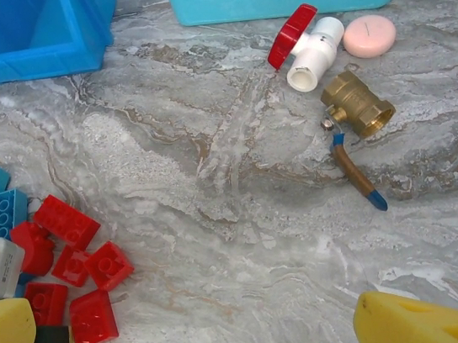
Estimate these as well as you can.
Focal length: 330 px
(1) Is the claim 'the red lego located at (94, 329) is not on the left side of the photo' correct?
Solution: no
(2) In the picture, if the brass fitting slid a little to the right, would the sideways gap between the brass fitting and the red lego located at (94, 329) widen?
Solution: yes
